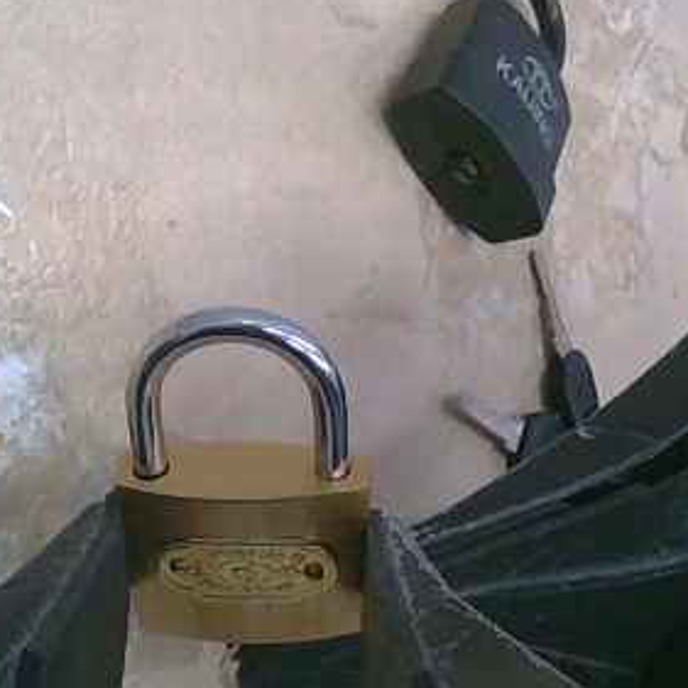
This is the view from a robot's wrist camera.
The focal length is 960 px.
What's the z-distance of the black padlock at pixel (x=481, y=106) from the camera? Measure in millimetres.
248 millimetres

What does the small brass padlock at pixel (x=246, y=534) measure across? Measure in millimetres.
37 millimetres

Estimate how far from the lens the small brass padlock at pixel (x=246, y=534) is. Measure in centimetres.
13.9 centimetres

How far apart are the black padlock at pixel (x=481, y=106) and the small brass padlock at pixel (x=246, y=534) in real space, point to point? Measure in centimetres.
15.5 centimetres

